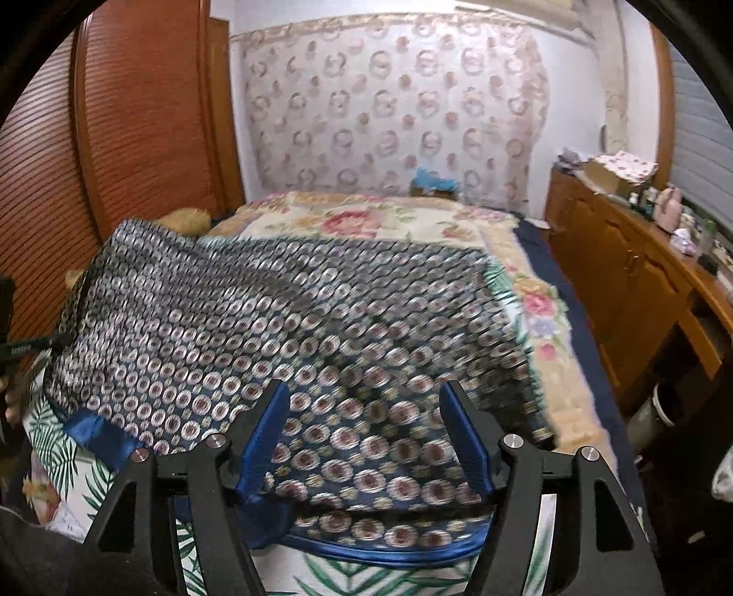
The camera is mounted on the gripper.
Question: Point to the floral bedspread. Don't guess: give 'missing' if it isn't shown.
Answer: (367, 225)

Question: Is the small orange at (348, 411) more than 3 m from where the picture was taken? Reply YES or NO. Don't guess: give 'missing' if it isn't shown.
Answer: missing

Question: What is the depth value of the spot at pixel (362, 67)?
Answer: 1.44 m

